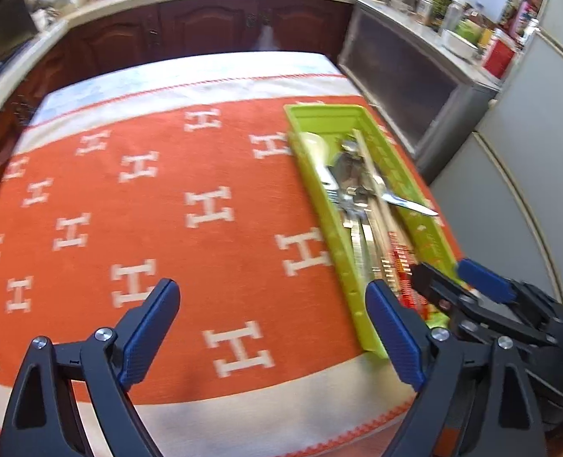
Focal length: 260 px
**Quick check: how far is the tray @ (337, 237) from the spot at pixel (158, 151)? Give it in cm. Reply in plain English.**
Looks like 24 centimeters.

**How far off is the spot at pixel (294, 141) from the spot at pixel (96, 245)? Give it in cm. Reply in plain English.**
26 centimeters

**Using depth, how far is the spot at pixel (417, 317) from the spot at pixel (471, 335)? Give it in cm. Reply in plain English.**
Roughly 4 centimeters.

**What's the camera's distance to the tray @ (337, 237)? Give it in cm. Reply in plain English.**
The camera is 24 centimeters from the tray @ (337, 237).

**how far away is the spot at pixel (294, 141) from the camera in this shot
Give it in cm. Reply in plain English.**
About 31 centimeters from the camera.

